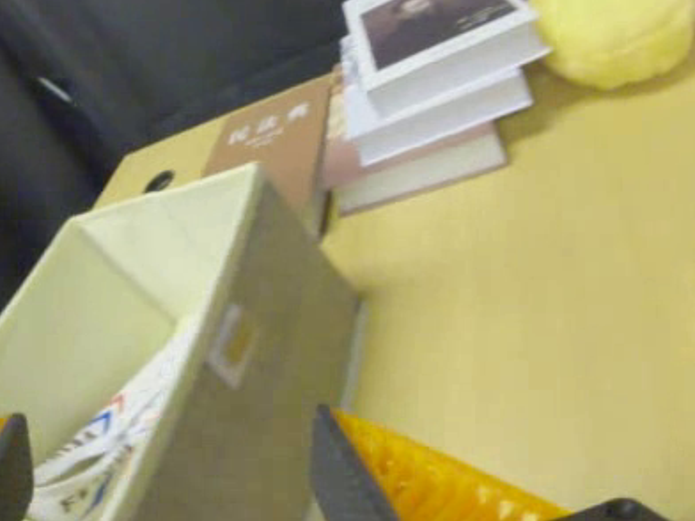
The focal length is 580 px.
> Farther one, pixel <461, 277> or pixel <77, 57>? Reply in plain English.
Pixel <77, 57> is the more distant one.
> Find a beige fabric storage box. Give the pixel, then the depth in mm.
<249, 426>, 294 mm
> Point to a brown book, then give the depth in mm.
<275, 142>, 674 mm
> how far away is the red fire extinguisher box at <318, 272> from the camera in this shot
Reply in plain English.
I can't find the red fire extinguisher box in this picture.
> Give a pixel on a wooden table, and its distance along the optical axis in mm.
<550, 319>, 400 mm
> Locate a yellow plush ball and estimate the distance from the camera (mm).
<612, 15>, 447 mm
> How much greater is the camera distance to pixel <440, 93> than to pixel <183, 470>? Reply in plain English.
Around 263 mm, I think.
